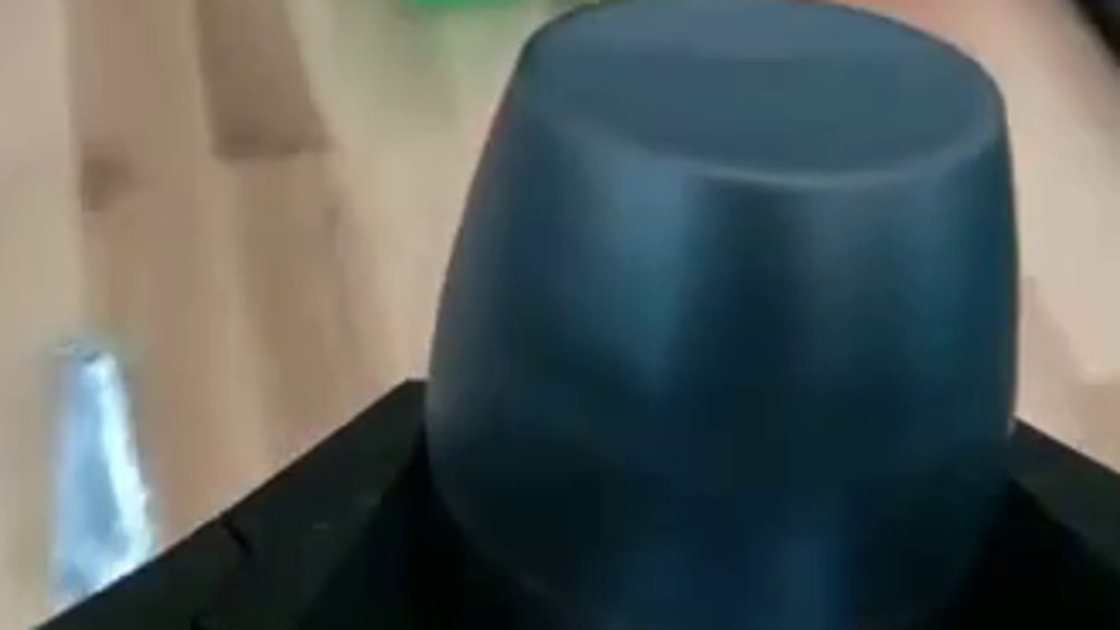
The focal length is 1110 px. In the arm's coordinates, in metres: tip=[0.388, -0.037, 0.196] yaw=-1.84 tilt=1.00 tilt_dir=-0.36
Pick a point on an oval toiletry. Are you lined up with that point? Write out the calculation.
Oval toiletry: pixel (716, 389)
Where the gripper would land if lowered straight down: (678, 428)
Gap right in the image ~ -0.008 m, ignoring height (the point only appears right of the landing spot because of the viewpoint)
Gap up in the image ~ -0.018 m, ignoring height (the point only appears above the landing spot because of the viewpoint)
Image right, in the arm's axes = (cos(yaw), sin(yaw)) = (cos(-1.84), sin(-1.84)) = (-0.266, -0.964)
Image up, in the arm's axes = (-sin(yaw), cos(yaw)) = (0.964, -0.266)
Move = gap right * image right + gap up * image up = -0.008 * (-0.266, -0.964) + (-0.018) * (0.964, -0.266) = (-0.015, 0.013) m
Goal = tip + move = (0.388, -0.037) + (-0.015, 0.013) = (0.373, -0.024) m
Distance to move = sqrt((-0.015)**2 + 0.013**2) = 0.01985 m
Lined up (within 0.02 m)? 0.01985 < 0.02, so yes
